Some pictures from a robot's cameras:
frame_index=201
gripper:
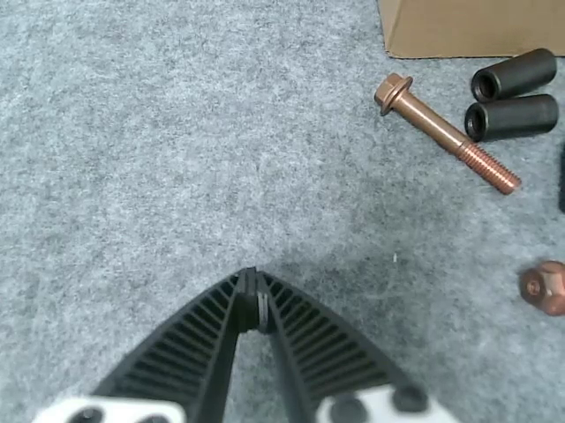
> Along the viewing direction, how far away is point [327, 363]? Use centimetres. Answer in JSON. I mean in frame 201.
{"value_cm": 8.8}
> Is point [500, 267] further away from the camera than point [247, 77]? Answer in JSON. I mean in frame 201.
{"value": false}
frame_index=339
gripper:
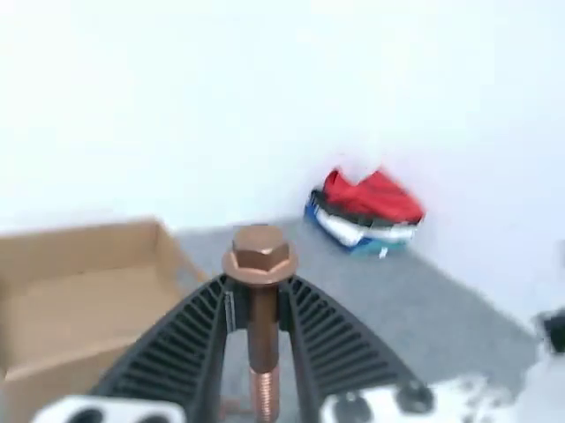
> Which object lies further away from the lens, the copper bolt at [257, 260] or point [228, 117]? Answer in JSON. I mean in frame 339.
{"value": "point [228, 117]"}
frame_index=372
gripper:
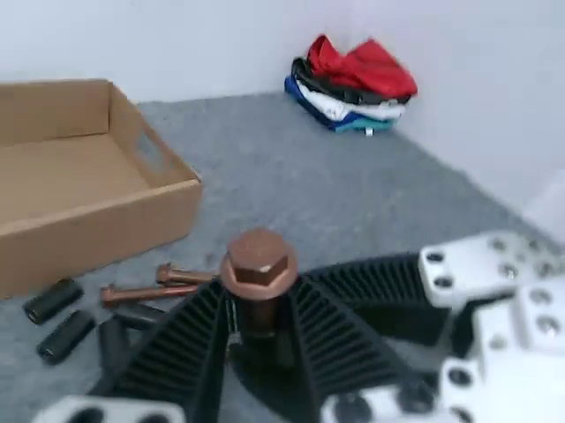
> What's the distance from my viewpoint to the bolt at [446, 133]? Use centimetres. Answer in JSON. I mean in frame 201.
{"value_cm": 18.0}
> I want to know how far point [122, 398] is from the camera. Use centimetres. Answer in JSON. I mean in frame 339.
{"value_cm": 7.8}
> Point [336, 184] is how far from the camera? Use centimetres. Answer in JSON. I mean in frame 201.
{"value_cm": 17.9}
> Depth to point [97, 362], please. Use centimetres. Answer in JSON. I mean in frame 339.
{"value_cm": 31.1}
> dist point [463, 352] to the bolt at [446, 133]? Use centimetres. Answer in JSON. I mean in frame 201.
{"value_cm": 9.3}
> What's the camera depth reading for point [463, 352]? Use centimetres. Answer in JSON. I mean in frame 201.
{"value_cm": 15.1}
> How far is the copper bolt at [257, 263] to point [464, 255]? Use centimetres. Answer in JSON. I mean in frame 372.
{"value_cm": 6.6}
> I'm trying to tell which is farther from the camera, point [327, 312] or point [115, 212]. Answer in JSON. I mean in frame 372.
{"value": "point [115, 212]"}
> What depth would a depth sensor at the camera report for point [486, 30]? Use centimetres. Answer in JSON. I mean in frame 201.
{"value_cm": 18.9}
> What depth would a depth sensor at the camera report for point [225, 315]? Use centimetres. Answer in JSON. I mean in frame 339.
{"value_cm": 11.5}
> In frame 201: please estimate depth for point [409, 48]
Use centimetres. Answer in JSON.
{"value_cm": 20.1}
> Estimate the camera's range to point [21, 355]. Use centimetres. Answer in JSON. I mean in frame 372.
{"value_cm": 26.0}
